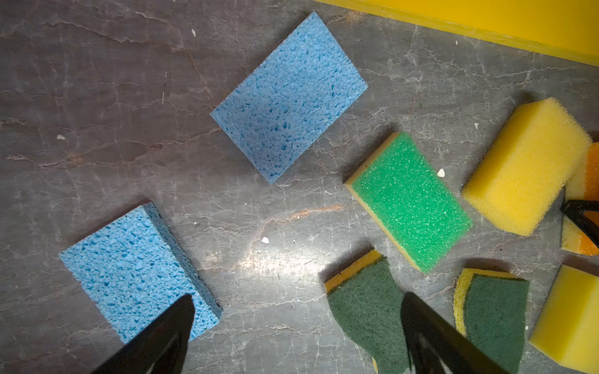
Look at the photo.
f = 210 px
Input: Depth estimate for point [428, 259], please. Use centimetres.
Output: 20.4 centimetres
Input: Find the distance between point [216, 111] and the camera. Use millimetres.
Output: 174 millimetres
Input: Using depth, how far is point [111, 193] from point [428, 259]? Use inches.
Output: 11.6 inches
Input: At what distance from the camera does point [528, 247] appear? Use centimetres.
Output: 24.2 centimetres
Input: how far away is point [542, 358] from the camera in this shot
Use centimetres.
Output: 25.9 centimetres
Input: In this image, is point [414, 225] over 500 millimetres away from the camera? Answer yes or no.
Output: no
